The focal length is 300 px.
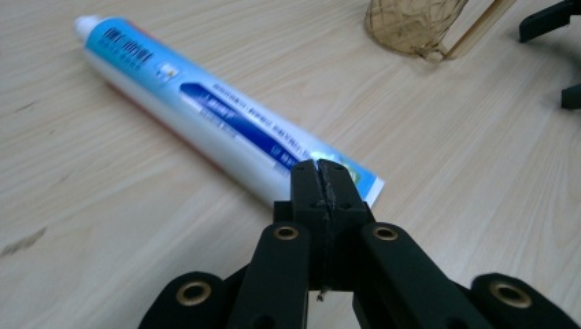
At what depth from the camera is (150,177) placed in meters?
0.160

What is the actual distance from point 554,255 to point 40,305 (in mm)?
266

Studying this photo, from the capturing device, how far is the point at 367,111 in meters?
0.214

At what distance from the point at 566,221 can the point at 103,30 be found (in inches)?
12.20

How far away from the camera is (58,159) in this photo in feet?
0.515

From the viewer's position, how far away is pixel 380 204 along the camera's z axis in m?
0.174

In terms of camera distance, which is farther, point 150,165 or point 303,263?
point 150,165

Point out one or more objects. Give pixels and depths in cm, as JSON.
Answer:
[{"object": "tube", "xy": [219, 108], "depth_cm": 15.6}]

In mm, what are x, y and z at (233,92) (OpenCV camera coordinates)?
(-31, -40, 166)

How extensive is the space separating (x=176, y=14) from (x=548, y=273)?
311 mm

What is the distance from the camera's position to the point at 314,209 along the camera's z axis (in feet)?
0.254

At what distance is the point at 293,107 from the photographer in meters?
0.204

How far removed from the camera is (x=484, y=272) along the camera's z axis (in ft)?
0.532

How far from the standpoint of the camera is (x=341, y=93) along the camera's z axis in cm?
22.0

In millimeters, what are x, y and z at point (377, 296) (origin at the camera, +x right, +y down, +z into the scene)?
(19, 29, 65)

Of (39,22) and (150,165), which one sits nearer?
(150,165)

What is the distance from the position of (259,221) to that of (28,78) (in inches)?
6.68

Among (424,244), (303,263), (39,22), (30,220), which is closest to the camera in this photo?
(303,263)
